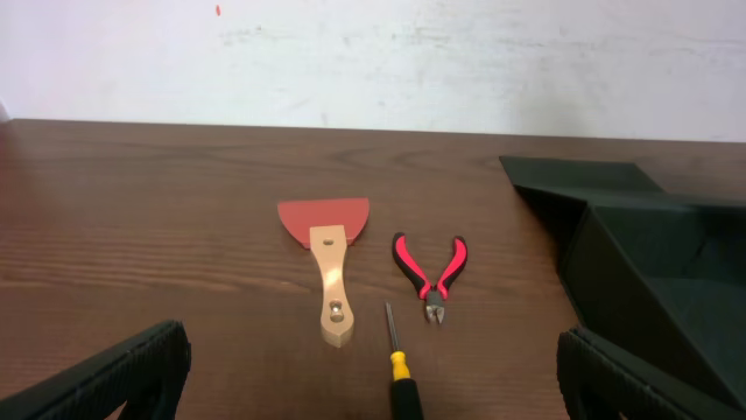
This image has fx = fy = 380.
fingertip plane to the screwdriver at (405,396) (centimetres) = 9.3
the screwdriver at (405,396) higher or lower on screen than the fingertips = lower
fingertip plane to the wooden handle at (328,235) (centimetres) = 24.8
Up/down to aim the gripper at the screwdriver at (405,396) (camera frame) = down
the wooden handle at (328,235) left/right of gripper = left
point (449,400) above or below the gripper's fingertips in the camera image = below
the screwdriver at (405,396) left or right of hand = right
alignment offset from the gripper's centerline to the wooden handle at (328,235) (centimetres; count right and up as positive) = (-4.6, -11.0)
